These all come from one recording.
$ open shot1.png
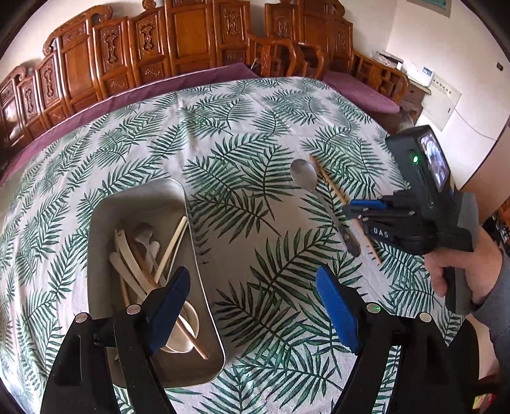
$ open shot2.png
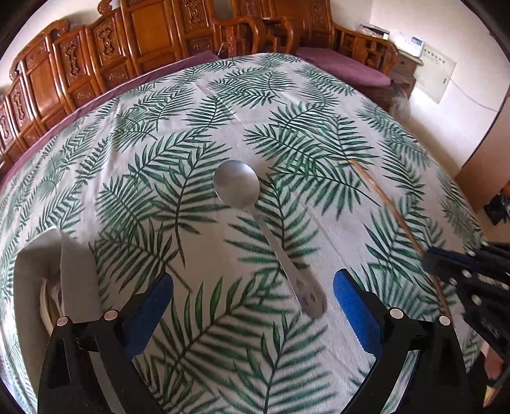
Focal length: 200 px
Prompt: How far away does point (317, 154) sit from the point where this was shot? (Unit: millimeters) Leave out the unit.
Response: 229

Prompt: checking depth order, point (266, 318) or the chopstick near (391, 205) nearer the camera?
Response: point (266, 318)

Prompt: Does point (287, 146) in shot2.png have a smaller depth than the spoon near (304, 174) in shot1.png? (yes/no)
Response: Yes.

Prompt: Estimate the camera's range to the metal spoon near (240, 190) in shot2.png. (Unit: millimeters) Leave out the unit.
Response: 190

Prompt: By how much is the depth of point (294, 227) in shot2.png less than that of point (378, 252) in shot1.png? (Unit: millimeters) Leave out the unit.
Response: 54

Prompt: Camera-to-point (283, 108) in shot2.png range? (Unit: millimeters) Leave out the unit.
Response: 286

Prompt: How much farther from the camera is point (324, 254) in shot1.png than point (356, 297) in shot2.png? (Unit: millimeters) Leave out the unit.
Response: 146

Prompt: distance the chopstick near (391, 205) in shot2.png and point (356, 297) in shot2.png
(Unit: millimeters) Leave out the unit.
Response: 158

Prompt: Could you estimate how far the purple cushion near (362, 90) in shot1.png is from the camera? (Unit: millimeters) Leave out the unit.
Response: 893

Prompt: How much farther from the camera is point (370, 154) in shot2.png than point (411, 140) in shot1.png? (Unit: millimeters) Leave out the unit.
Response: 121

